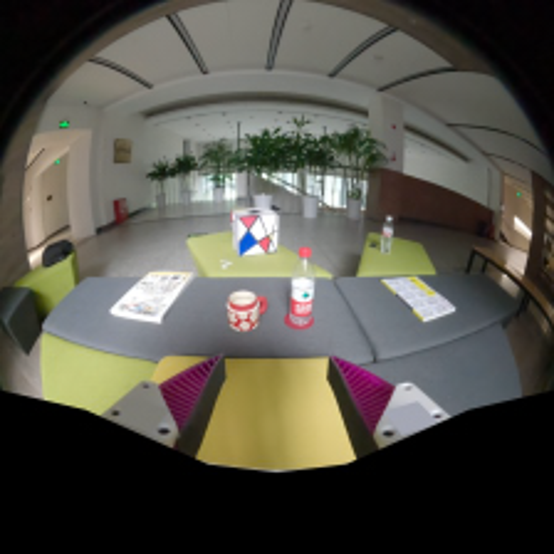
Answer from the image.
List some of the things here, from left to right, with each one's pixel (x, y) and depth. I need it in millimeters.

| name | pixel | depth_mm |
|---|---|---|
| red fire extinguisher box | [119, 206] | 3927 |
| white book | [152, 298] | 710 |
| green potted plant | [161, 171] | 5183 |
| green potted plant | [181, 166] | 5173 |
| green ottoman | [213, 255] | 1104 |
| green potted plant | [216, 161] | 5378 |
| red patterned mug | [246, 307] | 571 |
| white patterned cube box | [253, 231] | 1053 |
| green potted plant | [263, 157] | 3256 |
| clear water bottle | [302, 275] | 560 |
| green potted plant | [320, 159] | 3539 |
| green potted plant | [359, 152] | 3401 |
| clear water bottle | [387, 233] | 1192 |
| green ottoman | [406, 255] | 1225 |
| white book | [429, 305] | 697 |

